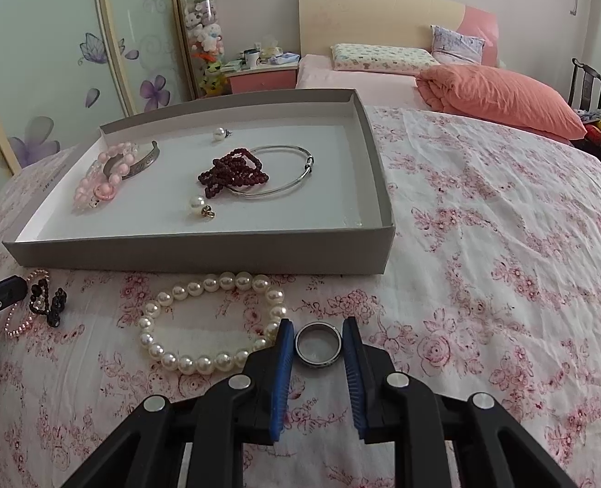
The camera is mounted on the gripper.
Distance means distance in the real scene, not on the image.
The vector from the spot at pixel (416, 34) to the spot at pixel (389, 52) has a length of 40.2 cm.
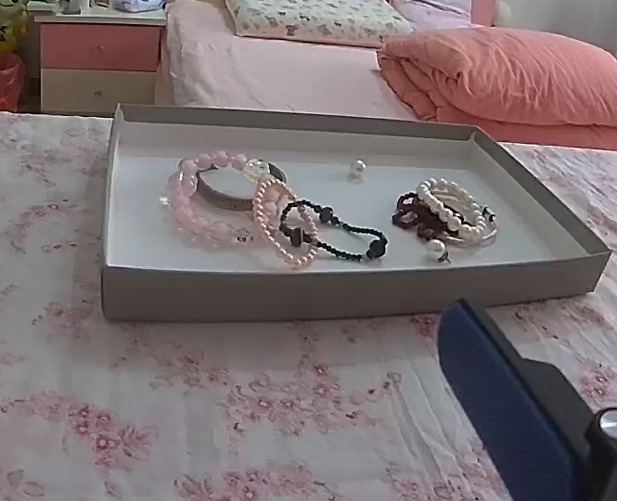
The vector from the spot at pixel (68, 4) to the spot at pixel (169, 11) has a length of 38.7 cm.
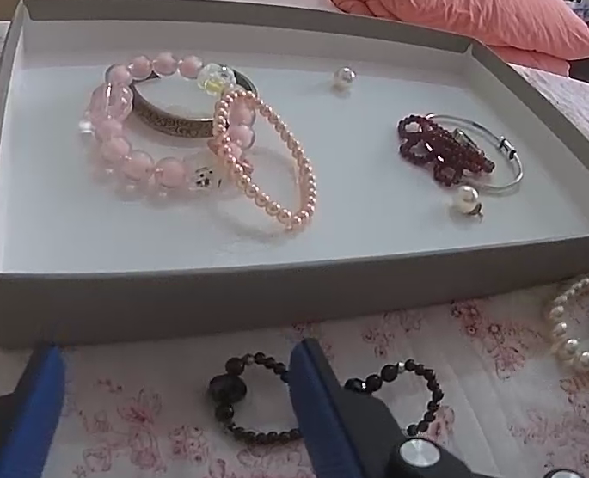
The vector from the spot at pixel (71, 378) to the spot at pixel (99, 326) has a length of 1.9 cm.
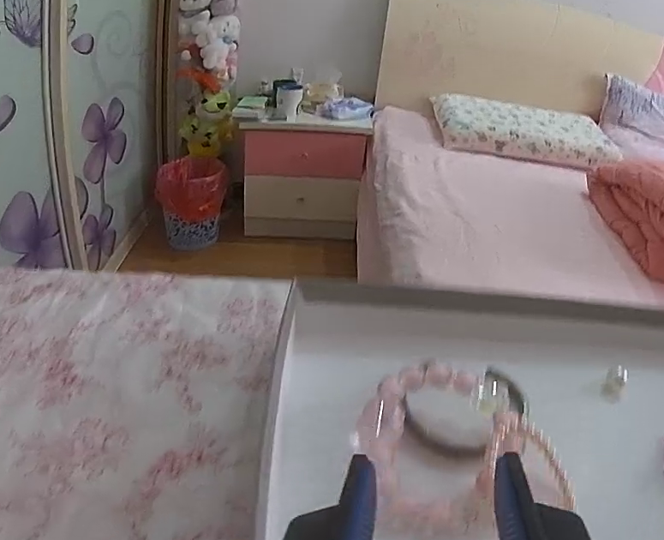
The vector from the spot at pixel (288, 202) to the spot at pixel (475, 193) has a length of 80.1 cm.
